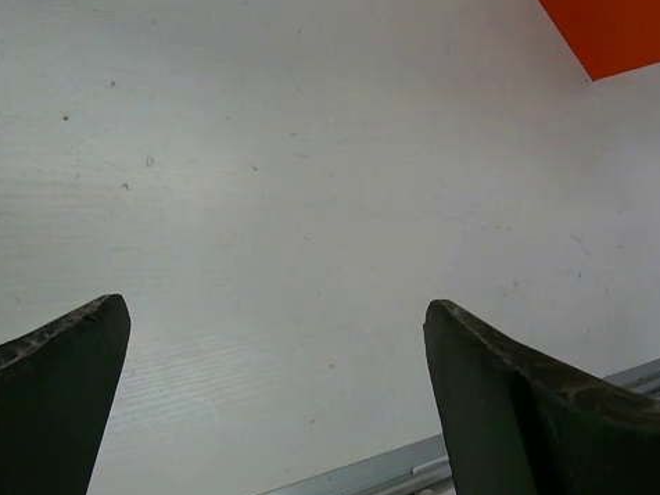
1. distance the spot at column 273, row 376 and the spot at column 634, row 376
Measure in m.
0.446
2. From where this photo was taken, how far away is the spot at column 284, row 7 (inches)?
13.9
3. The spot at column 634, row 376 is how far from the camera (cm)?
59.8
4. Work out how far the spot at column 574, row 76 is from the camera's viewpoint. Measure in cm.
55.3
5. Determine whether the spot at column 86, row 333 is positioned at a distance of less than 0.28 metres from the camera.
Yes
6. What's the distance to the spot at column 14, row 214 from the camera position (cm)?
25.5
